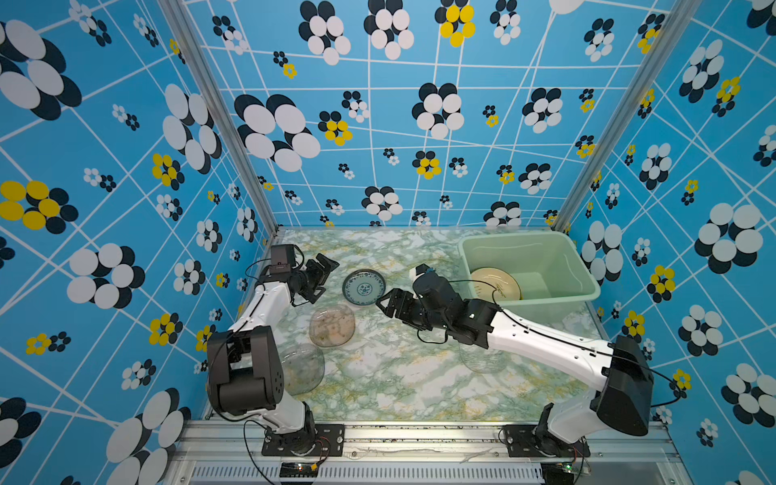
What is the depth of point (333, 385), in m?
0.843
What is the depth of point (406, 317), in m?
0.662
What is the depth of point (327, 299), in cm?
102.1
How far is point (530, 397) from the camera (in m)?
0.823
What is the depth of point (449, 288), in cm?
57.4
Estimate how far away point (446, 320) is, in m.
0.564
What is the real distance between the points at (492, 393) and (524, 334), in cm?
41.5
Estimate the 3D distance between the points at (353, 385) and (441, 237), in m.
0.651
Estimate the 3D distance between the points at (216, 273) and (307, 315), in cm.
29.9
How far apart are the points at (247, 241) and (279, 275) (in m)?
0.512
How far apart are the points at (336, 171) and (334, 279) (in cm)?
38.8
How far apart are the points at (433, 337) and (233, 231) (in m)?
0.743
